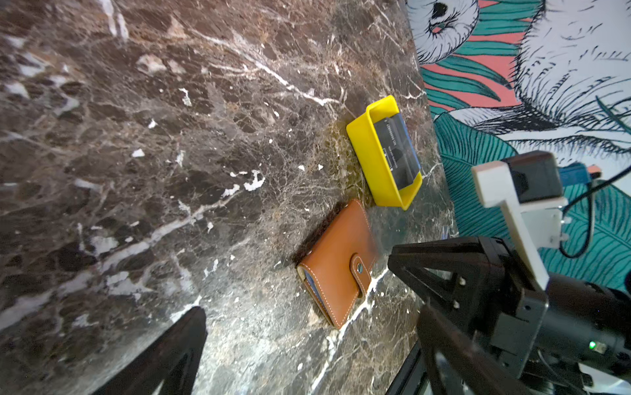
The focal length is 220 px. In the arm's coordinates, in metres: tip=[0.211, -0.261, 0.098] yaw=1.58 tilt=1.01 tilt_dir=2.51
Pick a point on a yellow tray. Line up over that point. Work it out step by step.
Yellow tray: at (388, 196)
Going straight down, the gripper lands at: (220, 296)
Gap right in the image ≈ 0.196 m
Gap up in the image ≈ 0.094 m
Image right, in the arm's axes = (cos(yaw), sin(yaw)) = (cos(1.58), sin(1.58)) = (-0.009, 1.000)
Image up, in the arm's axes = (-sin(yaw), cos(yaw)) = (-1.000, -0.009)
Move = gap right × image right + gap up × image up = 0.196 × (-0.009, 1.000) + 0.094 × (-1.000, -0.009) = (-0.096, 0.195) m
Target = tip + move = (0.211, -0.261) + (-0.096, 0.195) = (0.115, -0.066) m
Length of the move = √((-0.096)² + 0.195²) = 0.217 m
Lined up before moving (within 0.02 m)? 0.217 ≥ 0.02, so no
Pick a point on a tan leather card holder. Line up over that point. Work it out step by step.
Tan leather card holder: at (334, 269)
Going straight down, the gripper lands at: (220, 296)
Gap right in the image ≈ 0.097 m
Gap up in the image ≈ 0.014 m
Image right, in the arm's axes = (cos(yaw), sin(yaw)) = (cos(1.58), sin(1.58)) = (-0.009, 1.000)
Image up, in the arm's axes = (-sin(yaw), cos(yaw)) = (-1.000, -0.009)
Move = gap right × image right + gap up × image up = 0.097 × (-0.009, 1.000) + 0.014 × (-1.000, -0.009) = (-0.015, 0.097) m
Target = tip + move = (0.211, -0.261) + (-0.015, 0.097) = (0.196, -0.164) m
Length of the move = √((-0.015)² + 0.097²) = 0.098 m
Lined up before moving (within 0.02 m)? 0.098 ≥ 0.02, so no
